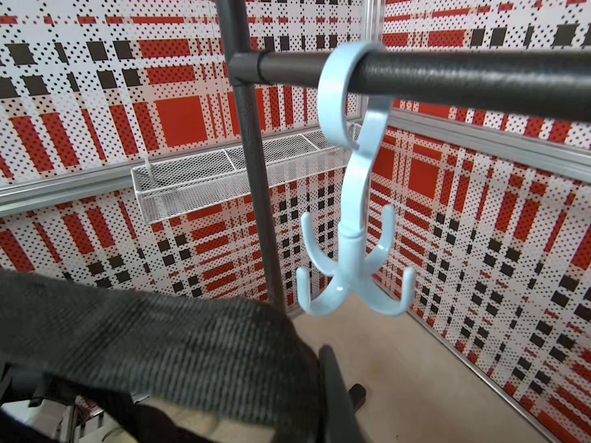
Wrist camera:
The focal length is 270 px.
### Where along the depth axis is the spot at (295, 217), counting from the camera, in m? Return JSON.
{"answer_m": 0.685}

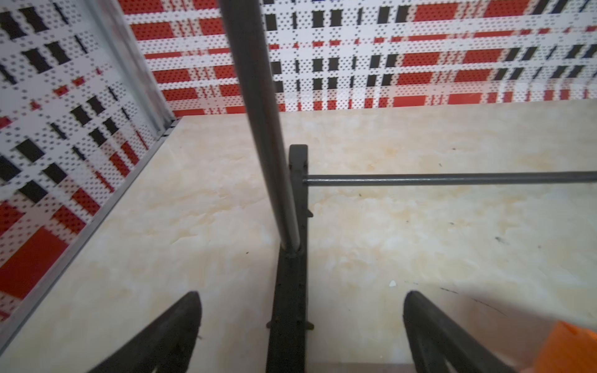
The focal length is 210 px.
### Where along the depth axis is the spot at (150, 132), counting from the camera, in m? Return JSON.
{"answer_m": 0.430}

